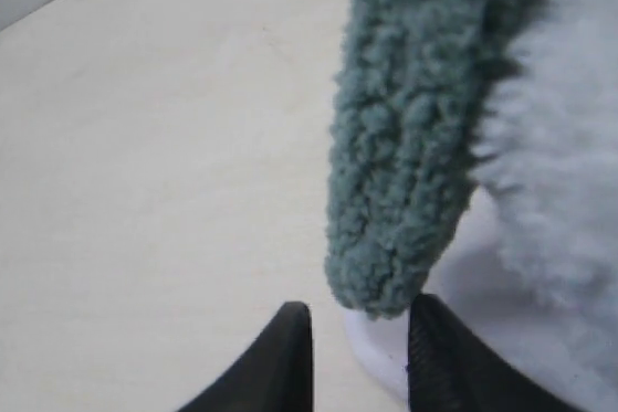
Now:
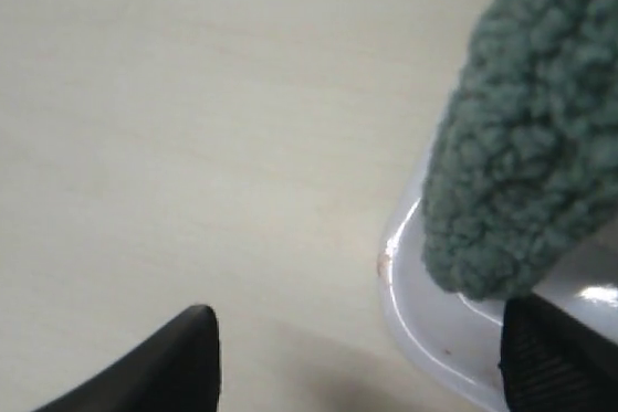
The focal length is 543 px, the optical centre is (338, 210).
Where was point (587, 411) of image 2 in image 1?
on the gripper
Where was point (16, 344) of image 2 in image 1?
out of view
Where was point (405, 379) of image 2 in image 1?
out of view
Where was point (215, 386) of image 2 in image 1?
on the gripper
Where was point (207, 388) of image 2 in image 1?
on the gripper
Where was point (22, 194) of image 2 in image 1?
out of view
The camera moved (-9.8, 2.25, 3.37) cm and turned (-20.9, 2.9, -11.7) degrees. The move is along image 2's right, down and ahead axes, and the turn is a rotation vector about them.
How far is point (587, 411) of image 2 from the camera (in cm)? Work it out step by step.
Same point in image 1: it moves with the camera, so can't triangulate
Depth by eye ~ 8.4 cm
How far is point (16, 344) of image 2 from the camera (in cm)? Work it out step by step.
Same point in image 1: out of view, so can't triangulate
Depth by eye ~ 22.0 cm
